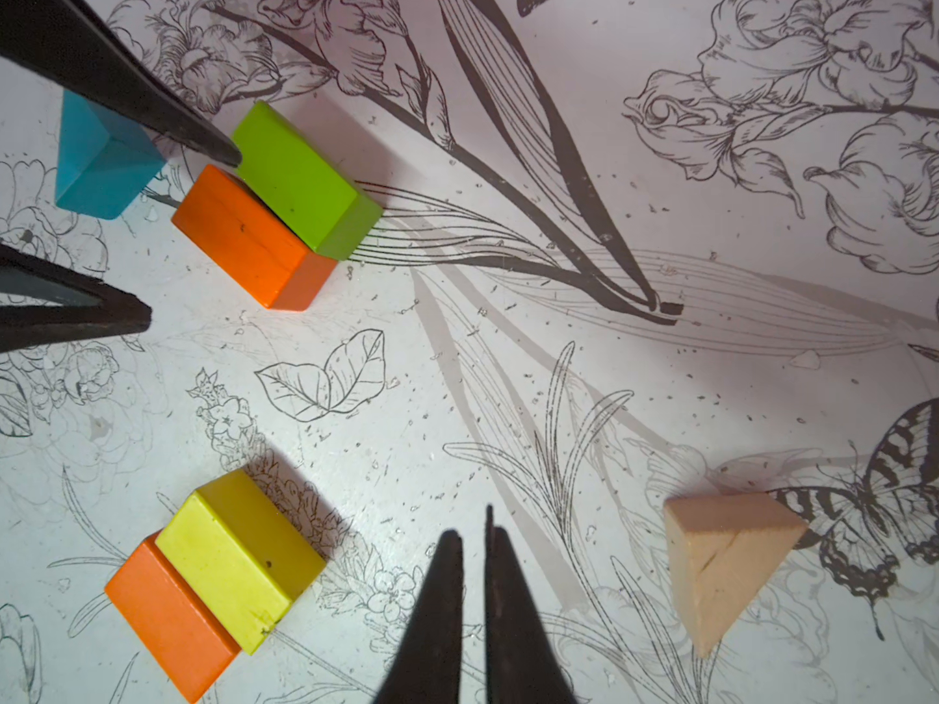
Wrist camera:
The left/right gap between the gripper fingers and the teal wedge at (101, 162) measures 171 millimetres to the left.
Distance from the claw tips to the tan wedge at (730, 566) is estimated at 112 millimetres.
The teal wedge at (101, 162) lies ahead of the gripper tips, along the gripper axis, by 143 millimetres.
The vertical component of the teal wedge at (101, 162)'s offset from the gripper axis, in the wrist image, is 53 millimetres up.
